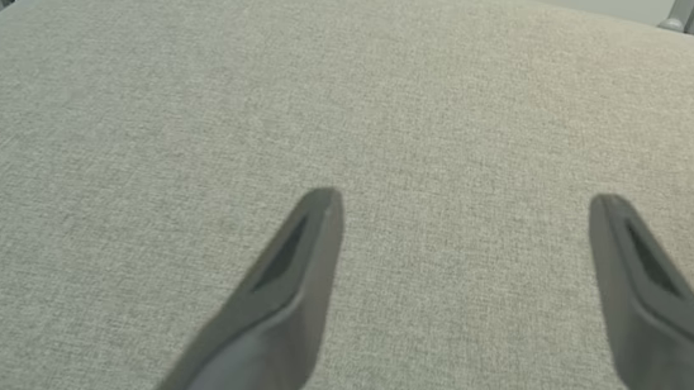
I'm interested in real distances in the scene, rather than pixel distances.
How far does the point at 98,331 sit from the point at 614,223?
20.7 cm

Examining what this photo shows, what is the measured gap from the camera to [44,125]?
12.81 inches

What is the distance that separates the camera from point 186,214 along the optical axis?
284 millimetres

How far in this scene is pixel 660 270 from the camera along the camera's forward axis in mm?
82

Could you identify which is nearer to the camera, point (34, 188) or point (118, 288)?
point (118, 288)

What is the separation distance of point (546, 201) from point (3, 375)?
234 mm

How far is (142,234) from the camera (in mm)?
276

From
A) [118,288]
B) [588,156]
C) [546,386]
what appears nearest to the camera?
[546,386]

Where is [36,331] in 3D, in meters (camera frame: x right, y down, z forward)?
(-0.112, 0.050, 0.244)

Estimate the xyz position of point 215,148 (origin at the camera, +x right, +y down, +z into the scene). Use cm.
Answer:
(-6.3, -2.3, 31.6)

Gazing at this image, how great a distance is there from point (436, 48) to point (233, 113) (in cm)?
14.6

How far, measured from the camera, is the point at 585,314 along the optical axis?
25.3 cm

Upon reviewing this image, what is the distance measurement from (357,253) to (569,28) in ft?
0.959

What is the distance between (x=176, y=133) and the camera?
1.057ft

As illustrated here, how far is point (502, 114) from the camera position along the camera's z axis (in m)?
0.350

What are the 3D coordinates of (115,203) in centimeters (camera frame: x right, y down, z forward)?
(-9.9, 0.3, 28.8)

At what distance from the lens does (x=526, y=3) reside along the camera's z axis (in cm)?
49.8

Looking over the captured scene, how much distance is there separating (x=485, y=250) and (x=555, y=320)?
44mm

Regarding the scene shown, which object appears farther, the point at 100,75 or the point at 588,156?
the point at 100,75

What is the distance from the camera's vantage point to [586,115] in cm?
35.4

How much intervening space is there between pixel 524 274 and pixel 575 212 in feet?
0.167

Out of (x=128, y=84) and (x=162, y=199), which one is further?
(x=128, y=84)

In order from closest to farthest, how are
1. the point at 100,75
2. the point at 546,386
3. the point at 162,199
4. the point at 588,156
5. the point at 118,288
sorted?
the point at 546,386 < the point at 118,288 < the point at 162,199 < the point at 588,156 < the point at 100,75
